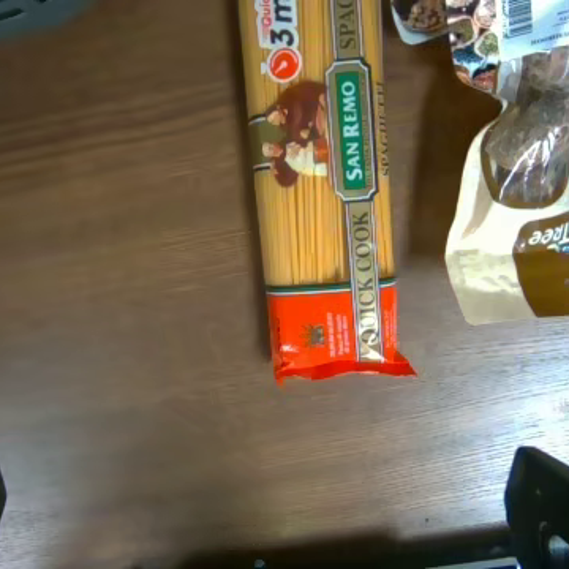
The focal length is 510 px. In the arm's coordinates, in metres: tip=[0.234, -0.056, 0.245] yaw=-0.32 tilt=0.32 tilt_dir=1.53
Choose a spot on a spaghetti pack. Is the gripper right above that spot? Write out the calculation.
Spaghetti pack: pixel (327, 188)
Spot straight below the gripper: (291, 298)
Gap right in the image ≈ 0.020 m
Gap up in the image ≈ 0.066 m
Image right, in the arm's axes = (cos(yaw), sin(yaw)) = (cos(-0.32), sin(-0.32)) = (0.949, -0.315)
Image up, in the arm's axes = (-sin(yaw), cos(yaw)) = (0.315, 0.949)
Move = gap right · image right + gap up · image up = 0.020 · (0.949, -0.315) + 0.066 · (0.315, 0.949) = (0.040, 0.056) m
Goal = tip + move = (0.234, -0.056) + (0.040, 0.056) = (0.274, 0.000) m
Length of the move = √(0.040² + 0.056²) = 0.069 m
Lined up (within 0.02 m)? 0.069 ≥ 0.02, so no
